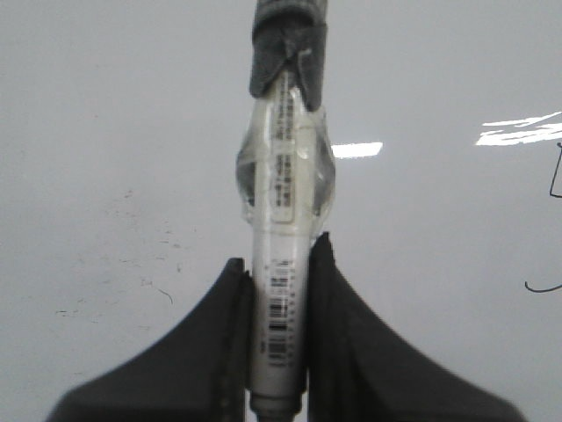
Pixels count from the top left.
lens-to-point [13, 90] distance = 31 cm
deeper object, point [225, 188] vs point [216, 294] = Point [225, 188]
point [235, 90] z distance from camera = 33 cm
